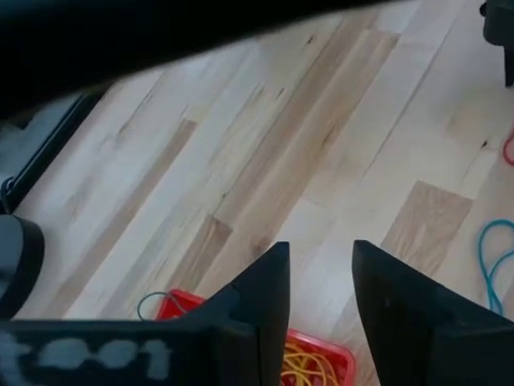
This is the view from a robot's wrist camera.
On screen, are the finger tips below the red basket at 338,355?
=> No.
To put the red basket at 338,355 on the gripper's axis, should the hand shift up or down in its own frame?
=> Down.
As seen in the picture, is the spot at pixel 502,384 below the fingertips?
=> Yes.
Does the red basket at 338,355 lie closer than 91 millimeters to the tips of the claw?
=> No.
